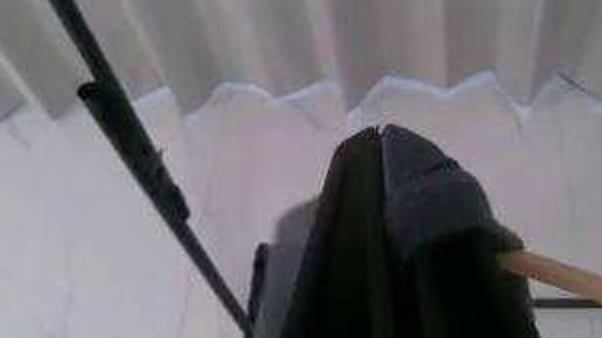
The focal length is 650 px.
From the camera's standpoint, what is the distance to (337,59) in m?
1.48

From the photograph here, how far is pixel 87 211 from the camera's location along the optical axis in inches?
60.75

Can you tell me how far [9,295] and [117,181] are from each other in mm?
344

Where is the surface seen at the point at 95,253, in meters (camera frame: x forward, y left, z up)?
(1.474, 0.458, -0.189)

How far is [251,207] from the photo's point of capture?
4.857 feet

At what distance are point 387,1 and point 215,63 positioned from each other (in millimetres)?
467

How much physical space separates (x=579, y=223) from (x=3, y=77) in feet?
4.67

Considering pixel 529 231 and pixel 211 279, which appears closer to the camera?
pixel 211 279

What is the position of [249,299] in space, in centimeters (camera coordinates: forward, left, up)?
(130.9, 10.2, -26.1)

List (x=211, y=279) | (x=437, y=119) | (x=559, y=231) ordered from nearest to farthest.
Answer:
(x=211, y=279) → (x=559, y=231) → (x=437, y=119)

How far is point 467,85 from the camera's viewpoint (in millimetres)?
1570

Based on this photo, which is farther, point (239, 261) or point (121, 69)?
point (121, 69)

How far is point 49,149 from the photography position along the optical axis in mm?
1670

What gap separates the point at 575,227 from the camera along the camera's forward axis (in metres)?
1.33

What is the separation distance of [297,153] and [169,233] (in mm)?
348

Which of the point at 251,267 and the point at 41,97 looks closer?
the point at 251,267

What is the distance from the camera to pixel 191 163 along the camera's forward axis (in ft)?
5.19

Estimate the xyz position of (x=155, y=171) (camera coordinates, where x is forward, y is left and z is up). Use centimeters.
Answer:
(83.0, 18.3, -0.3)

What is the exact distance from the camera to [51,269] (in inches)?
57.80

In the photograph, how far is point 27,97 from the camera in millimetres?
1751

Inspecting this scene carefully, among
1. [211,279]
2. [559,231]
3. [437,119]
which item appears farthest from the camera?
[437,119]

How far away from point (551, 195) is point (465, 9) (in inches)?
17.33

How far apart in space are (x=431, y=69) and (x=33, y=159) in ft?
3.32
